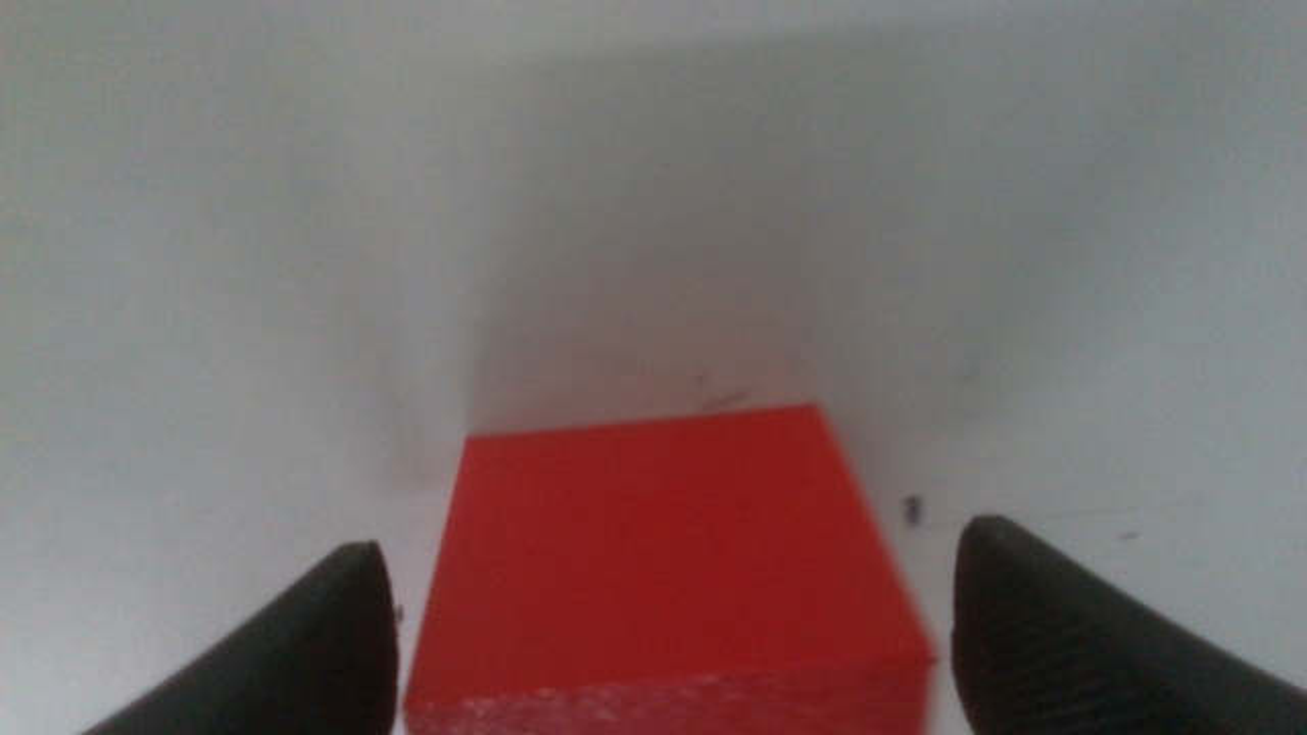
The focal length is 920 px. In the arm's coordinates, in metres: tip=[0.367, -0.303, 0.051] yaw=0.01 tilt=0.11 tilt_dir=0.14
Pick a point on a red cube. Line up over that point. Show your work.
Red cube: at (664, 562)
Going straight down, the gripper lands at: (692, 594)
Gap right in the picture ≈ -0.005 m
Gap up in the picture ≈ 0.011 m
Picture right, in the arm's axes = (cos(yaw), sin(yaw)) = (cos(0.01), sin(0.01)) = (1.000, 0.010)
Picture up, in the arm's axes = (-sin(yaw), cos(yaw)) = (-0.010, 1.000)
Move = gap right × picture right + gap up × picture up = -0.005 × (1.000, 0.010) + 0.011 × (-0.010, 1.000) = (-0.005, 0.011) m
Goal = tip + move = (0.367, -0.303) + (-0.005, 0.011) = (0.362, -0.292) m
Length of the move = √((-0.005)² + 0.011²) = 0.012 m
Already lined up (within 0.02 m)? 0.012 < 0.02, so yes
